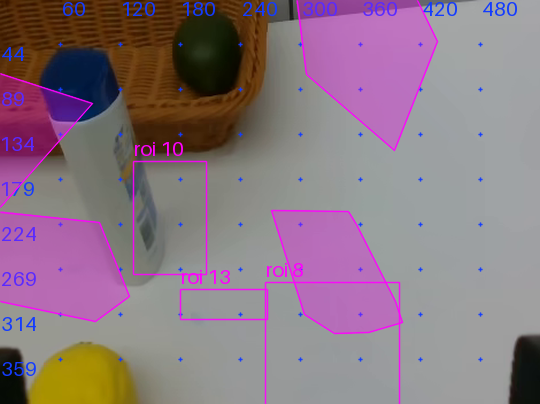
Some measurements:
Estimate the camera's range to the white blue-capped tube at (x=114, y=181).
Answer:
From the viewpoint of this photo, the white blue-capped tube at (x=114, y=181) is 39.9 cm away.
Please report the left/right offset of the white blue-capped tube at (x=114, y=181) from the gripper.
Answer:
Seen from the wrist camera, the white blue-capped tube at (x=114, y=181) is offset from the fingertips by 7.8 cm to the left.
